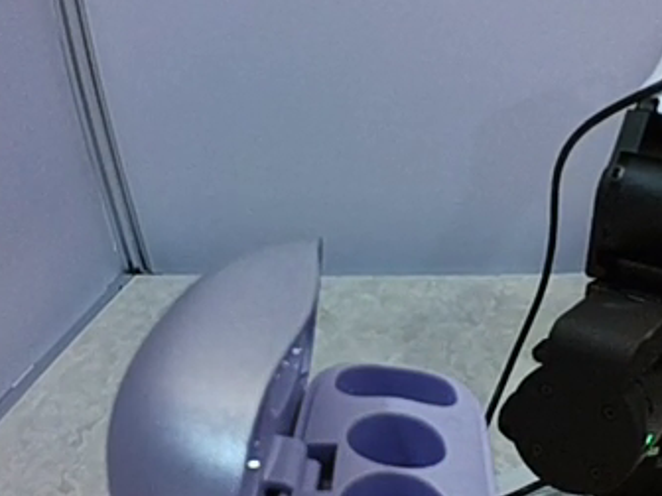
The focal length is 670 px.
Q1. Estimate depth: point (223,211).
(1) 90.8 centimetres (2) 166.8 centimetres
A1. 1

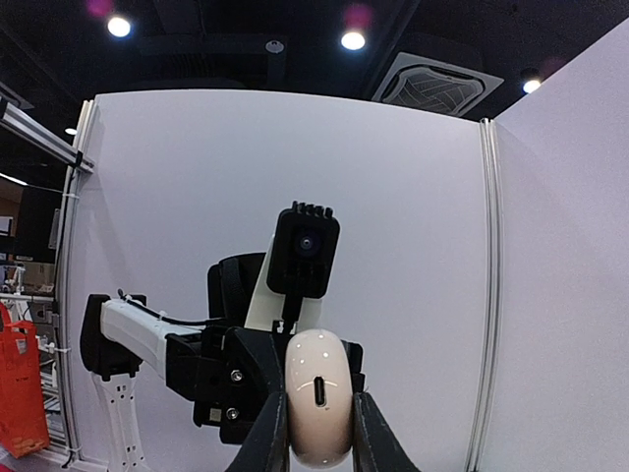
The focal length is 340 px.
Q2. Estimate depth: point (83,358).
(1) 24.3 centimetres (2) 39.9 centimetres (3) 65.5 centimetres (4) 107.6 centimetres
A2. 2

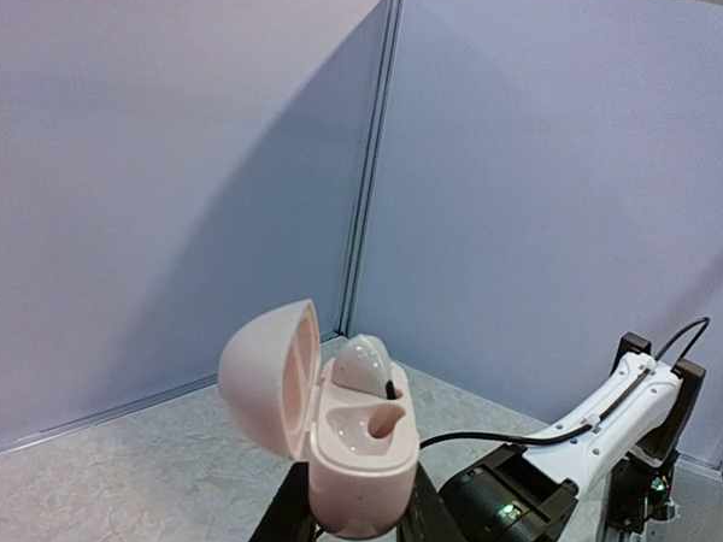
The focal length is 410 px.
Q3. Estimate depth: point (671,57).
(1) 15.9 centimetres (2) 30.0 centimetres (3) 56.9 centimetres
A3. 3

